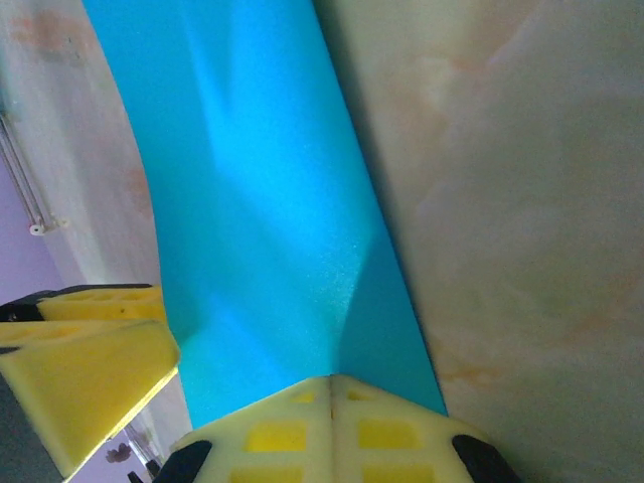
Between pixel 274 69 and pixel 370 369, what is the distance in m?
0.059

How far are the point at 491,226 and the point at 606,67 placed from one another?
21mm

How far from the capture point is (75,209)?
0.276 meters

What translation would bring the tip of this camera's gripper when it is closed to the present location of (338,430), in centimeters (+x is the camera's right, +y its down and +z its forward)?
(0.1, -0.5, -2.7)

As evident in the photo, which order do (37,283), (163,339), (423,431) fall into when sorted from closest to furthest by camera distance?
(423,431), (163,339), (37,283)

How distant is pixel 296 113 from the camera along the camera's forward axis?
67mm

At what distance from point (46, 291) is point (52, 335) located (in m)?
0.069

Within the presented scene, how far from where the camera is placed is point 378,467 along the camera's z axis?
0.190 feet

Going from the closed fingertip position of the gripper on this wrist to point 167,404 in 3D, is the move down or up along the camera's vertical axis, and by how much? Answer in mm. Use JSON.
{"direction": "down", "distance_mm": 78}

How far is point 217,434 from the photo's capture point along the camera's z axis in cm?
6.6

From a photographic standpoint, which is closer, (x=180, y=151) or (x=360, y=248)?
(x=360, y=248)

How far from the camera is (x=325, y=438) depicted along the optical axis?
0.210ft

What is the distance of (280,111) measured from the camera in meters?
0.069

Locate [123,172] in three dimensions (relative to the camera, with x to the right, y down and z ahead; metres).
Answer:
(-0.084, -0.029, 0.163)

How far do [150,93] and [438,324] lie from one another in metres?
0.094

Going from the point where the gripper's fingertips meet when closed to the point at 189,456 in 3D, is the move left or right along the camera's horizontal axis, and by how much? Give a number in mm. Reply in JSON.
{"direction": "left", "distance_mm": 23}

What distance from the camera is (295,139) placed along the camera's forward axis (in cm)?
6.9

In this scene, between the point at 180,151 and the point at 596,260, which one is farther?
the point at 180,151

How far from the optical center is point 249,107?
0.074 meters

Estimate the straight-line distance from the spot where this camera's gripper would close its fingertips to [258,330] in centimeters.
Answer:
2.6

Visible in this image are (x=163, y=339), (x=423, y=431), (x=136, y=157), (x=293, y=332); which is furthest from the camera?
(x=136, y=157)

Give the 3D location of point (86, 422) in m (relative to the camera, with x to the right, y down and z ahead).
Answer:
(-0.062, 0.047, 0.100)

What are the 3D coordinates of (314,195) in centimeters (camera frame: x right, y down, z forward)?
(-0.2, -0.8, 7.1)

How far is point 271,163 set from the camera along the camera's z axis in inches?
2.99

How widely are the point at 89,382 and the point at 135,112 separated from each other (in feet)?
0.255

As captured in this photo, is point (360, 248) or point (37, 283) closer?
point (360, 248)

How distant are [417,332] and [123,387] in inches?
3.36
